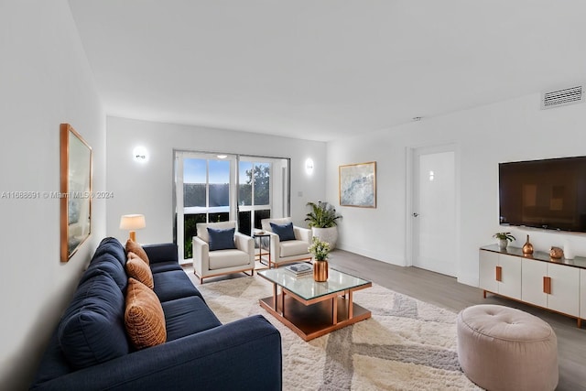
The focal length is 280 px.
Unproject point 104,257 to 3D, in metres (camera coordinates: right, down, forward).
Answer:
(-1.43, 0.47, 2.16)

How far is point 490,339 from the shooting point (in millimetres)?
1904

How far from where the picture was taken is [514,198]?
3.44m

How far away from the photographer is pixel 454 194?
427 centimetres

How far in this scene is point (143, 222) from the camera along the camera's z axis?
401 cm

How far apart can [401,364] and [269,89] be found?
2892 millimetres

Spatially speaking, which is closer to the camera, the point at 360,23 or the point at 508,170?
the point at 360,23

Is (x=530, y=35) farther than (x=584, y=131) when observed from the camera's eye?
No

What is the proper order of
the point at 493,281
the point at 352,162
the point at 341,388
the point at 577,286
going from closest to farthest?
the point at 341,388 → the point at 577,286 → the point at 493,281 → the point at 352,162

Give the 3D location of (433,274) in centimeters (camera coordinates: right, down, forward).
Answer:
(220, 123, 445)

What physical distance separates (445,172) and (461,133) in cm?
64

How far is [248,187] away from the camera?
5.62 metres

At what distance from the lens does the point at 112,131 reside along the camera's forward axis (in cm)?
428

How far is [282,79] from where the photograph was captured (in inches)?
114

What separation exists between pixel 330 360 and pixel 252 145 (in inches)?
163

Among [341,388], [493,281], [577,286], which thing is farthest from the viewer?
[493,281]

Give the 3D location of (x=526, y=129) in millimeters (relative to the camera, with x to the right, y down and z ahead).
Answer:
(2769, -784, 3381)

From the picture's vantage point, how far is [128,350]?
4.42 feet

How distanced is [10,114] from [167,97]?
262 centimetres

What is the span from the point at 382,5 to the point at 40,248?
7.50 ft

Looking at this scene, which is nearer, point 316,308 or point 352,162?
point 316,308

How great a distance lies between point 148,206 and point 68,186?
9.84ft

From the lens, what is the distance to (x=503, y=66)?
8.50 feet
